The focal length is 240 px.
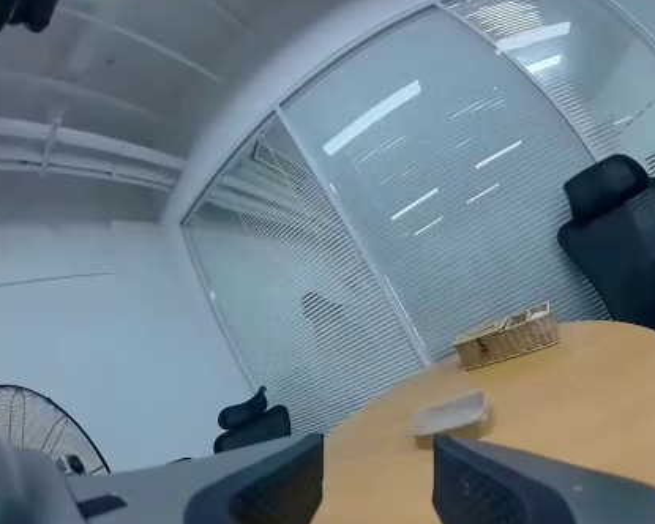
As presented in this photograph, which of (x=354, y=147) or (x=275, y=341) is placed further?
(x=275, y=341)

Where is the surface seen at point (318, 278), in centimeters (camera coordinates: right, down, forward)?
(-5.0, 8.4, 123.9)

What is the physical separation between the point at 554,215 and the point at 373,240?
0.808m

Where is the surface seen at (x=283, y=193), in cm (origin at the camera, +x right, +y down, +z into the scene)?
(-25.1, -38.8, 137.9)

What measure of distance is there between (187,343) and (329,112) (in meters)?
1.659

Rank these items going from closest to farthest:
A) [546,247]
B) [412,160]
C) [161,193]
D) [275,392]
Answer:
[546,247] → [412,160] → [275,392] → [161,193]

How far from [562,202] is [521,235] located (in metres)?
0.242

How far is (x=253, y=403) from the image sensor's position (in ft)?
3.748

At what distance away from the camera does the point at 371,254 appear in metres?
1.102

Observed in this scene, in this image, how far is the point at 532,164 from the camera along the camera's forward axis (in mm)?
789

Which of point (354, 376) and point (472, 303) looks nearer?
point (472, 303)

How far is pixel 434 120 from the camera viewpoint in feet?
3.290

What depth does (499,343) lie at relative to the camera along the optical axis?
1.821 feet

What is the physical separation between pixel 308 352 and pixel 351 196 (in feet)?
2.777

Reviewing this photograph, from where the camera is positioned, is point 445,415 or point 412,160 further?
point 412,160

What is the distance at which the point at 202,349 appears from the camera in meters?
1.517

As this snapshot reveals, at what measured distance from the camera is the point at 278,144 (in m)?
1.423

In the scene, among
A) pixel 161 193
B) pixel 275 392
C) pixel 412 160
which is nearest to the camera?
pixel 412 160

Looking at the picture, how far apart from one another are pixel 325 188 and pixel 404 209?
0.414 m

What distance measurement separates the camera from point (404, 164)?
1.061m

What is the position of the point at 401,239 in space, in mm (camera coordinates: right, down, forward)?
(328, -110, 1049)

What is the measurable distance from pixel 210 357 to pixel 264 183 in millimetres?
1173

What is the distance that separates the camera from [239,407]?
117.1cm
